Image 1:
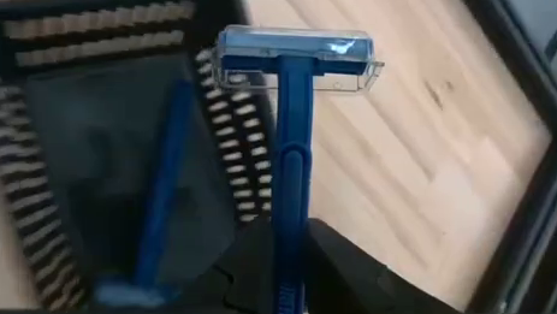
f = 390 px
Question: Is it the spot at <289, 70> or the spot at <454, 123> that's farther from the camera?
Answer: The spot at <454, 123>.

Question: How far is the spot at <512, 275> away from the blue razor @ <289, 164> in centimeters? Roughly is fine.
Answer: Approximately 30 centimetres.

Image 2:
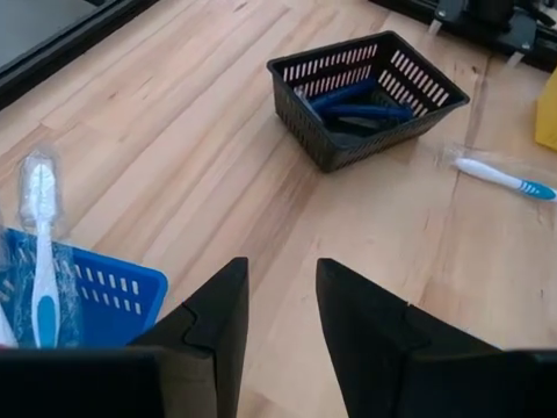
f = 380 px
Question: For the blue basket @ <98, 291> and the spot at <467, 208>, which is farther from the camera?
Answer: The spot at <467, 208>.

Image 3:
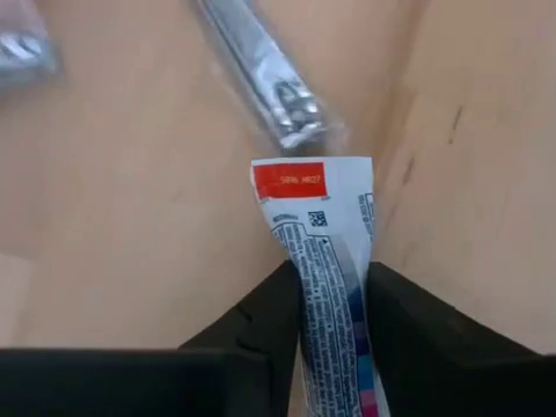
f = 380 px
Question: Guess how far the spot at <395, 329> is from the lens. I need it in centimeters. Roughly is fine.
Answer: Approximately 8 centimetres.

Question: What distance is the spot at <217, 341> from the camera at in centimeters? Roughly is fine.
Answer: Approximately 6 centimetres.

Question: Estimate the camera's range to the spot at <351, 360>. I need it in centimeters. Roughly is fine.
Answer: Approximately 9 centimetres.

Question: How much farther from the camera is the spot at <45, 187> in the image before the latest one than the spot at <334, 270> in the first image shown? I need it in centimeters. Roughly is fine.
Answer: 12 centimetres.

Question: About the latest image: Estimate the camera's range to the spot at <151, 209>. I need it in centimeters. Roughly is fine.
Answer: Approximately 12 centimetres.

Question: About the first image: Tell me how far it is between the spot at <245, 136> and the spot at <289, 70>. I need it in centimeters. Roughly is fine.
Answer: Approximately 10 centimetres.

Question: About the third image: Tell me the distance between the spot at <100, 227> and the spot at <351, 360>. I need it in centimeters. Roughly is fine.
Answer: Approximately 9 centimetres.

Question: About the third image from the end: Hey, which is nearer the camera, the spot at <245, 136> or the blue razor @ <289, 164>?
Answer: The blue razor @ <289, 164>.

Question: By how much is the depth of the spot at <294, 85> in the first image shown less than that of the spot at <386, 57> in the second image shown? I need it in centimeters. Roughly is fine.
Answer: 30 centimetres.

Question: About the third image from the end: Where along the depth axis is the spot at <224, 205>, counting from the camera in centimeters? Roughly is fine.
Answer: Approximately 21 centimetres.

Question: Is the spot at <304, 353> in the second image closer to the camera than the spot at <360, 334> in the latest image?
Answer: No.

